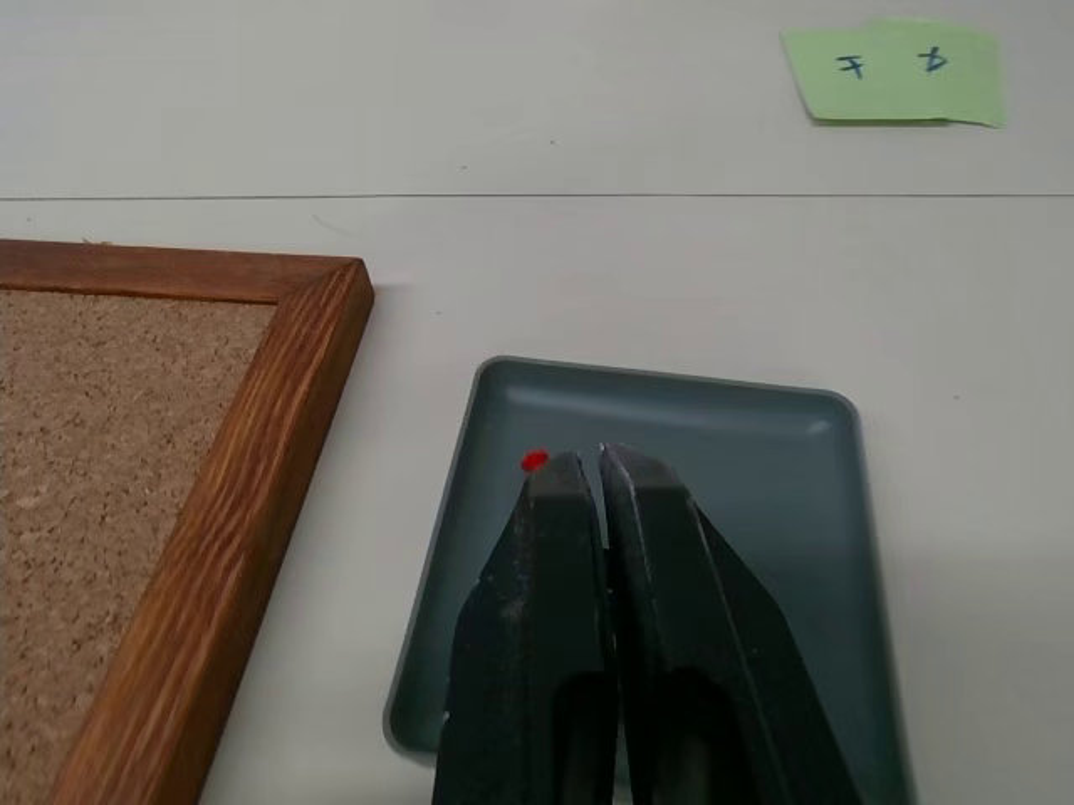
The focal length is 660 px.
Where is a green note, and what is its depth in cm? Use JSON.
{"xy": [890, 67], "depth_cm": 27.7}
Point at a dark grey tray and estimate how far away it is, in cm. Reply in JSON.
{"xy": [725, 436], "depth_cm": 16.4}
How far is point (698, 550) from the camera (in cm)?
6.9
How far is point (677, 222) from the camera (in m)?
0.222
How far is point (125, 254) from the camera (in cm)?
19.8
